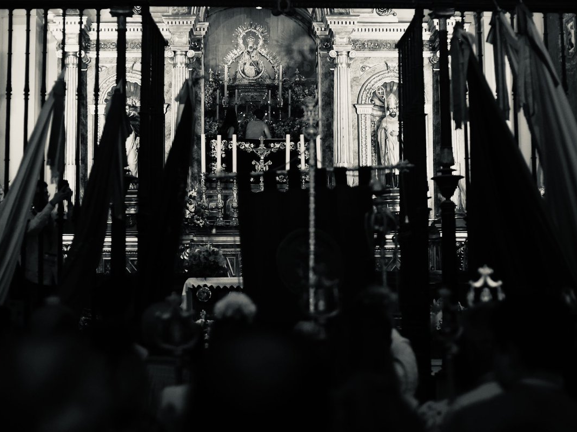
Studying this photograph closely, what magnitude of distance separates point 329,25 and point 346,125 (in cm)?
147

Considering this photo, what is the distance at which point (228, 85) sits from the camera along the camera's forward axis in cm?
1023

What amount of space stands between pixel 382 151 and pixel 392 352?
6.83 meters

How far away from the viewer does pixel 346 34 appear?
387 inches

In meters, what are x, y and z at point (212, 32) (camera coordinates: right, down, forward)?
(-1.17, -2.81, 10.52)

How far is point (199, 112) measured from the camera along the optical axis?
388 inches

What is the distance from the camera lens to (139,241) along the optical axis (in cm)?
447

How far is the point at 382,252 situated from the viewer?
3770 millimetres

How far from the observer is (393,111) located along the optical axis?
955 centimetres

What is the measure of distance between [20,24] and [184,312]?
8.65m

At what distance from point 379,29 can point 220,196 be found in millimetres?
3514

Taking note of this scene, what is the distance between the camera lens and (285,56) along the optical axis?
1049 centimetres

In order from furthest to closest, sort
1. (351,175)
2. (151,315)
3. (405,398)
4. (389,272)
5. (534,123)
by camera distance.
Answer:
(351,175) > (389,272) > (534,123) > (151,315) > (405,398)

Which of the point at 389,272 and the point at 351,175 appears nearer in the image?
the point at 389,272

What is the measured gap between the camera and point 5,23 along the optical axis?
32.5 ft

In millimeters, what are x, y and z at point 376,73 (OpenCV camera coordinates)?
(1272, -2057, 9949)

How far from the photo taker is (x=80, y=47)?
4.78m

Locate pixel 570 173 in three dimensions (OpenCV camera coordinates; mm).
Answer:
(1617, -246, 3958)

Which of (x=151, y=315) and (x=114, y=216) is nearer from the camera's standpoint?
(x=151, y=315)

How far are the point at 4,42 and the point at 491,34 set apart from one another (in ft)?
25.9

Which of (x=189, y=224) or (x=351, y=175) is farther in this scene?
(x=351, y=175)

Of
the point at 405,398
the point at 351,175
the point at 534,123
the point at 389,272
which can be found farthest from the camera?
the point at 351,175

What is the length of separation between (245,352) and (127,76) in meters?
9.13
